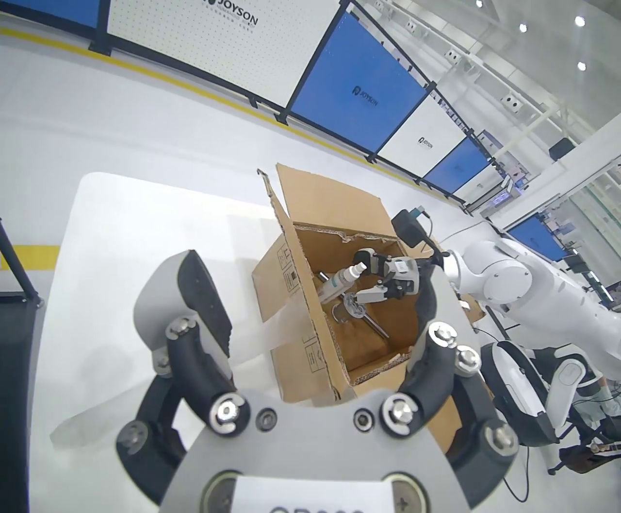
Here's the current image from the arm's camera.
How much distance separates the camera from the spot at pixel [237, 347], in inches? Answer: About 14.4 in
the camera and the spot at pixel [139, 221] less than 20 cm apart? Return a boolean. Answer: False
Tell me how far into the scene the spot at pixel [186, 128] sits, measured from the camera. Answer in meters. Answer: About 1.473 m
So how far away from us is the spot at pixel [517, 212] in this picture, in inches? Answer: About 186.1 in
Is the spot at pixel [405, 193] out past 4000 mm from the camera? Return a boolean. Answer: False
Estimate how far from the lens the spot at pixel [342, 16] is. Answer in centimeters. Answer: About 174.6 cm
